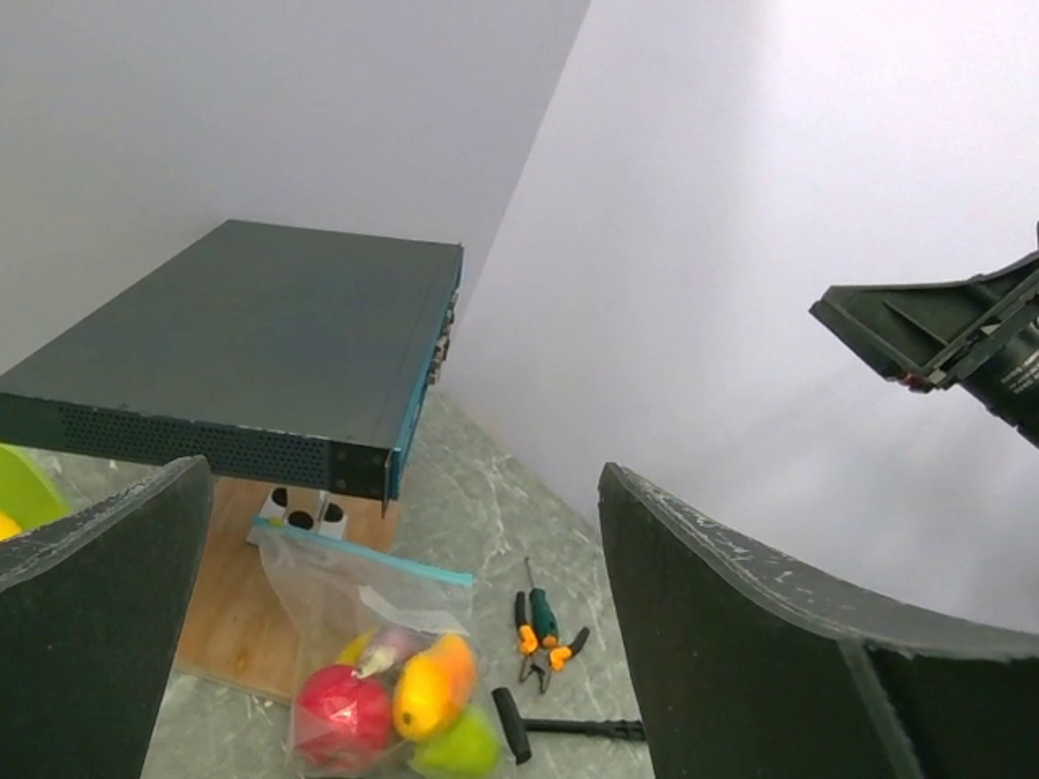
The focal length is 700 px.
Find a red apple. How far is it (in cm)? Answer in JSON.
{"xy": [341, 706], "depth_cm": 52.8}
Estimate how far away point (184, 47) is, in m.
0.708
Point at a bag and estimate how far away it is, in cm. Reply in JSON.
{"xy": [393, 714], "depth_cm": 54.5}
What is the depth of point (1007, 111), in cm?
67.7
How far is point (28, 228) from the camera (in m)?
0.709
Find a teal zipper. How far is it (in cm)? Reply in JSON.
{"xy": [427, 572], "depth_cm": 75.8}
